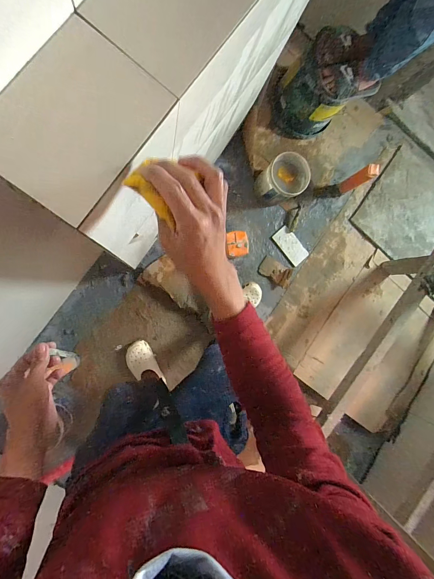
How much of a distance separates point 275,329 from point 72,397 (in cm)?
94.8

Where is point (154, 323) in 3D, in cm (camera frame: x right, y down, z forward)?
(-28.7, 15.2, 133.7)

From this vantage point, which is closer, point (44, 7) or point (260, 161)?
point (44, 7)

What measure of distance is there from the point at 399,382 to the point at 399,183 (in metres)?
1.07

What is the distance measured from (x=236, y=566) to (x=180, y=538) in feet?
0.18

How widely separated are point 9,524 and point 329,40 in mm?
1530

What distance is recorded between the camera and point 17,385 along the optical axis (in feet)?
1.37

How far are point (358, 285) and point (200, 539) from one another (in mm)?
1522

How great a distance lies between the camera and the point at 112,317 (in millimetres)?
1305

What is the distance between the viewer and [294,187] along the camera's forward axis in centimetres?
123.1

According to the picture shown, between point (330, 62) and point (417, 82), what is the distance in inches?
26.09

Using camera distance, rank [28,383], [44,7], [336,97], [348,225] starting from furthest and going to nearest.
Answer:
[348,225] → [336,97] → [28,383] → [44,7]

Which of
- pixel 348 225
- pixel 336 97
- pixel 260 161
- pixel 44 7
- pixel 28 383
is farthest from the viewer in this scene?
pixel 348 225

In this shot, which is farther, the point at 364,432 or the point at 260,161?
the point at 364,432

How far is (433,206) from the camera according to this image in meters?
1.59

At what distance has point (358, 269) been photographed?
60.26 inches

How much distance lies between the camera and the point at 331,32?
103.5 centimetres

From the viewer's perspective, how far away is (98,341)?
1.29 metres

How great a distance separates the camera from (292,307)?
1425 mm

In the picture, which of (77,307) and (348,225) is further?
(348,225)

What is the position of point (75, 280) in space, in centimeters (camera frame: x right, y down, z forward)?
(-59.4, -4.2, 122.5)

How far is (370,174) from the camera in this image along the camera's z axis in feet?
3.98

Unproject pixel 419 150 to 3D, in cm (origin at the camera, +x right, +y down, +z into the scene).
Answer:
(109.3, -75.5, 153.4)
